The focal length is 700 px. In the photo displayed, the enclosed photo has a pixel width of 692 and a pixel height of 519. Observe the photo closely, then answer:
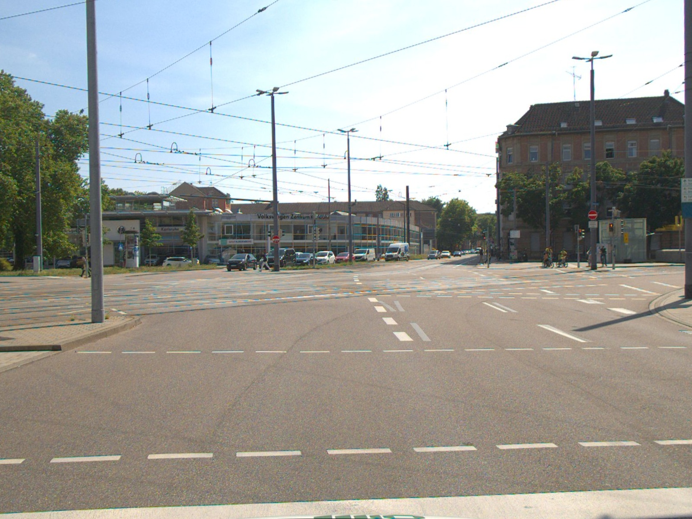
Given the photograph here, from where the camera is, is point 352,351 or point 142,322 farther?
point 142,322

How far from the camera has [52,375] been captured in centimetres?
883

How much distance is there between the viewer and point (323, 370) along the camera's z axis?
9.37 metres

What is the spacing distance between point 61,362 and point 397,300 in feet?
43.9

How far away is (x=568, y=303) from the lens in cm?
2144

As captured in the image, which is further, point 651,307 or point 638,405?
point 651,307

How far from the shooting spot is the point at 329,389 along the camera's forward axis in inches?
319

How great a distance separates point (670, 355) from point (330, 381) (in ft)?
19.3

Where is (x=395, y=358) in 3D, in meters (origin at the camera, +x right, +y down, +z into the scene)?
(0.74, 1.43, 10.56)

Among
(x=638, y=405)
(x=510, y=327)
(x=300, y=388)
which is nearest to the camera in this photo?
(x=638, y=405)

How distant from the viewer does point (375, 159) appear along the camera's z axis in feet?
105

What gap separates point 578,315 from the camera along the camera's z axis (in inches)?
705

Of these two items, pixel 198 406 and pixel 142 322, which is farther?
pixel 142 322

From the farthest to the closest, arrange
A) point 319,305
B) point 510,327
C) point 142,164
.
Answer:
point 142,164, point 319,305, point 510,327

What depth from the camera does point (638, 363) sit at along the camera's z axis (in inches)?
404

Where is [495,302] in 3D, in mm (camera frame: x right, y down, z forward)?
(4640, 1257, 21730)

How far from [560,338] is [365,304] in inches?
323

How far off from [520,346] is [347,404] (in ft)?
19.0

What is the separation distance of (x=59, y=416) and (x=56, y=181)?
7044 cm

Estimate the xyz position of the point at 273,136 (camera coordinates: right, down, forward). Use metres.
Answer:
(-5.83, -9.40, 55.57)

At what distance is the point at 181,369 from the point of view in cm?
939

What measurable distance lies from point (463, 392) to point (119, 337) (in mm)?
7443

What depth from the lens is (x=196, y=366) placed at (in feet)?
31.7
